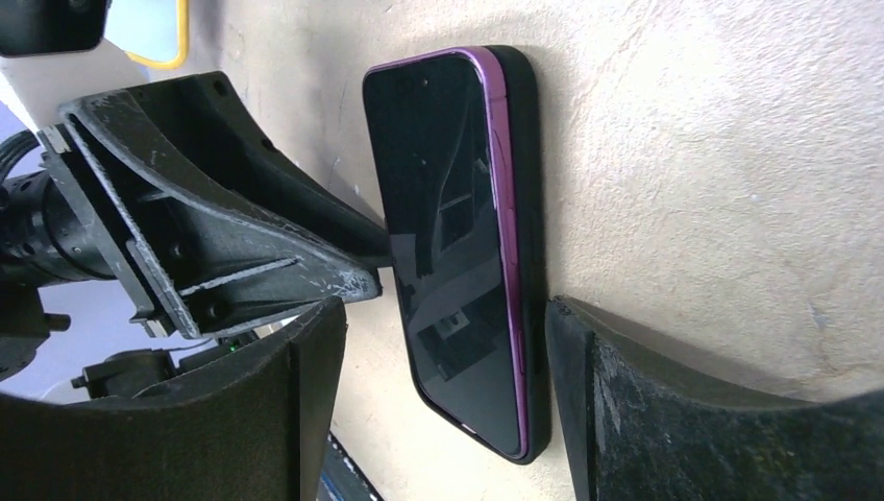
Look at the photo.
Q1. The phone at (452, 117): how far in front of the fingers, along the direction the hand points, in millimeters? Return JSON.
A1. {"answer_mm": 37}

